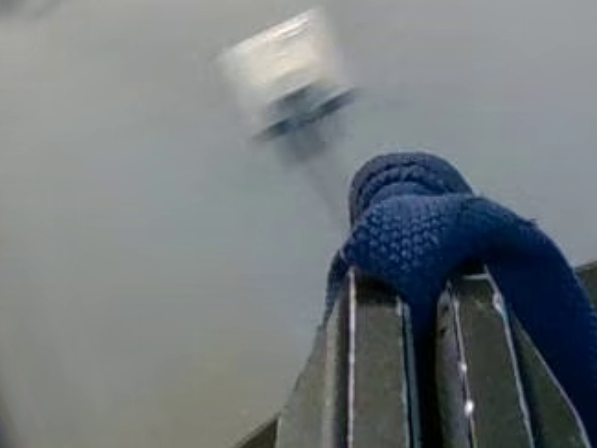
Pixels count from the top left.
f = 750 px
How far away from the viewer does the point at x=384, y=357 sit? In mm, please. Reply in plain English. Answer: Depth: 79 millimeters.
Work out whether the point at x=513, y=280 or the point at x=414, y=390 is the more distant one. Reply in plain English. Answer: The point at x=513, y=280 is farther.
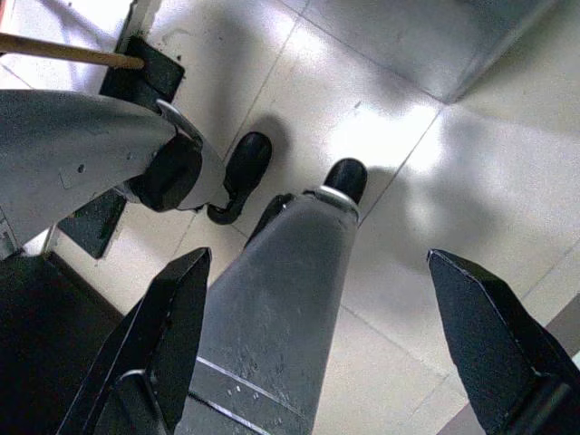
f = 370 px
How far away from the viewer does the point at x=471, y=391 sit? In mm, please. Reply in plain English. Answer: Depth: 90 millimeters.
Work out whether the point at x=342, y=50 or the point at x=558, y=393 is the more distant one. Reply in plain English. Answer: The point at x=342, y=50 is farther.
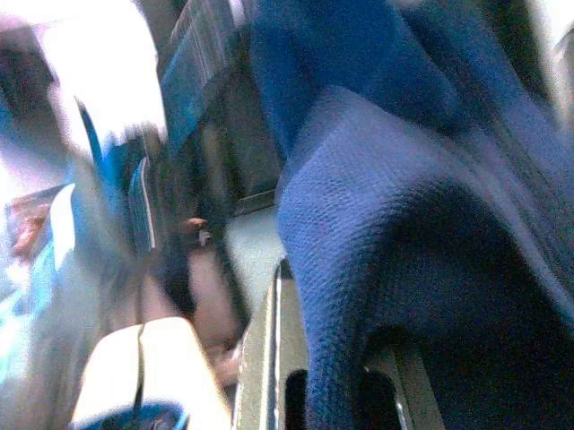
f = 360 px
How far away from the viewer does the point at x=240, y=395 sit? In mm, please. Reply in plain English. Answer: Depth: 61 millimeters.
